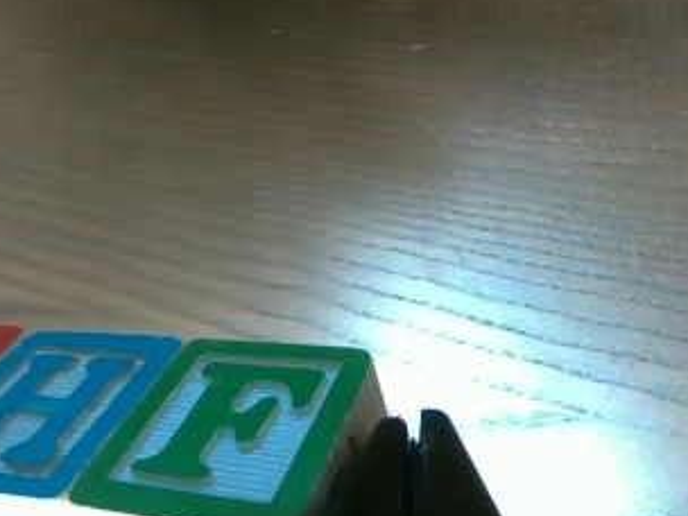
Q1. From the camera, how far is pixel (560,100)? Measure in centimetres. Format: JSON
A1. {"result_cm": 21.5}

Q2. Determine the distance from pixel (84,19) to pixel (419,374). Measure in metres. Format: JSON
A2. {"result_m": 0.176}

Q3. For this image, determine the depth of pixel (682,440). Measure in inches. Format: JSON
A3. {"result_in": 8.8}

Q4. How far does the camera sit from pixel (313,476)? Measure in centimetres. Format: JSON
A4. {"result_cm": 8.8}

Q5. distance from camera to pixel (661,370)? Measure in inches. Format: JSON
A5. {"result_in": 8.7}

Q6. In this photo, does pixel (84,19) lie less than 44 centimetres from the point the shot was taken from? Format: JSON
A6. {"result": true}

